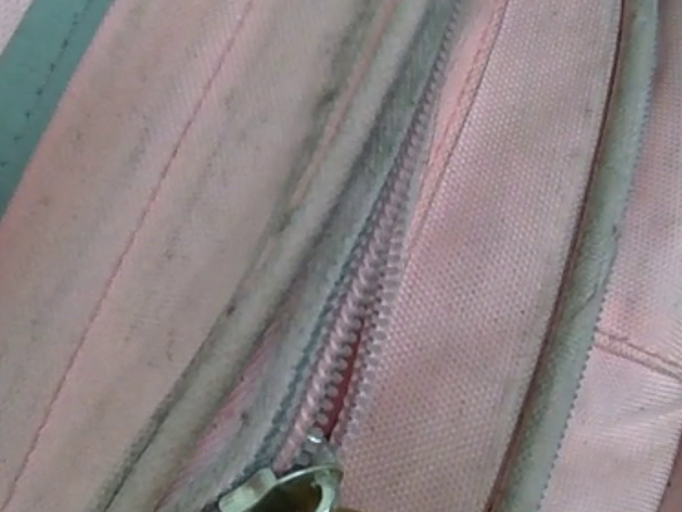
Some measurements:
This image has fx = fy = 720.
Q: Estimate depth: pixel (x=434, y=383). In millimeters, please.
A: Somewhere near 106 mm.
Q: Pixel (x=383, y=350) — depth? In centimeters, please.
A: It's 10.3 cm away.
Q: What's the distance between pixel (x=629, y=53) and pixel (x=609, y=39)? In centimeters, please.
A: Just about 0.4 cm.
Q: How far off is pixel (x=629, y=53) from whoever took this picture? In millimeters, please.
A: I'd estimate 129 mm.
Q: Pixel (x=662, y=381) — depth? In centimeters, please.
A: It's 12.6 cm away.
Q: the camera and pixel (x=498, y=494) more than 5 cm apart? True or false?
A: True.
